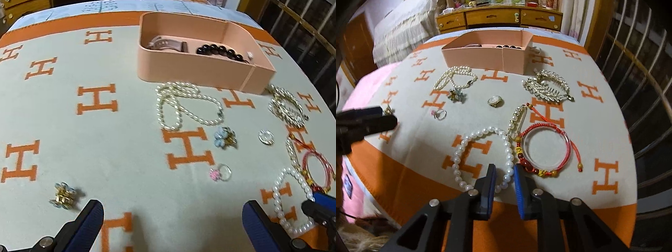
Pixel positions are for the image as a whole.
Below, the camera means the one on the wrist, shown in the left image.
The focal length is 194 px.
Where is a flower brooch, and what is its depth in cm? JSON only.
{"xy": [224, 136], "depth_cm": 19.4}
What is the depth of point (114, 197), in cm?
15.5
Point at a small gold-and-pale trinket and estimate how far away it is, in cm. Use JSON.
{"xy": [65, 195], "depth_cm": 13.7}
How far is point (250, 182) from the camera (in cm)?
18.3
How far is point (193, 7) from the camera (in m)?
0.393
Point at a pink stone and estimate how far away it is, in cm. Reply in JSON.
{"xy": [221, 172], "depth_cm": 18.3}
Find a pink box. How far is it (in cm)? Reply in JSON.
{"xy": [203, 70], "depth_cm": 21.3}
